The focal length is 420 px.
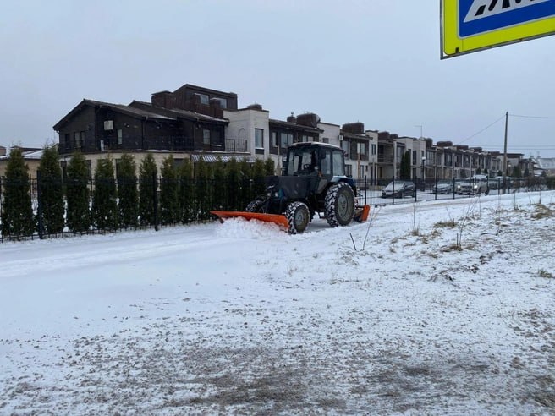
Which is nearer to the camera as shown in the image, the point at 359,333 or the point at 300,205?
the point at 359,333

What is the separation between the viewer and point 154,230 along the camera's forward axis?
12773 mm

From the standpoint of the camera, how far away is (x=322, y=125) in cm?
4938

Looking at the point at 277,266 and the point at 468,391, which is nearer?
the point at 468,391

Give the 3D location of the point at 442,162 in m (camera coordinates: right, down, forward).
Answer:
(29.61, -8.10, 74.94)

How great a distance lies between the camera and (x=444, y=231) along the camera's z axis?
11.0 m

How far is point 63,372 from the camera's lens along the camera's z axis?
12.1ft

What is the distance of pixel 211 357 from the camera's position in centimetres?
399

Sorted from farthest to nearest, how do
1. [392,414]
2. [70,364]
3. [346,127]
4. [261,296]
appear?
[346,127]
[261,296]
[70,364]
[392,414]

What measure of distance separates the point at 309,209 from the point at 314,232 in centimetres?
141

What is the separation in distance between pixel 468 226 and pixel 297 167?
5.25 m

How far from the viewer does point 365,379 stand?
3535mm

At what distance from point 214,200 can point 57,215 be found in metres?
4.99

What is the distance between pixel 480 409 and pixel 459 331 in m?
1.55

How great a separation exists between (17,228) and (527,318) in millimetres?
10995

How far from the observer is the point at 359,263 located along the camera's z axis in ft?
25.8

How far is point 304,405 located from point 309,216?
943 cm

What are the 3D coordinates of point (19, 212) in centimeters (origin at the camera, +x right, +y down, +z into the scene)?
(-649, 12, 1051)

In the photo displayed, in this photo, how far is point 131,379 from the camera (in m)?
3.55

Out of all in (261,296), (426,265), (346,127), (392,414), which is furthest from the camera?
(346,127)

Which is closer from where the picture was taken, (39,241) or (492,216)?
(39,241)

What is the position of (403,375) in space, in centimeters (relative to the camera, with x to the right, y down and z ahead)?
(109, 144, 360)

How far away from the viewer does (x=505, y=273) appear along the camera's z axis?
666 centimetres
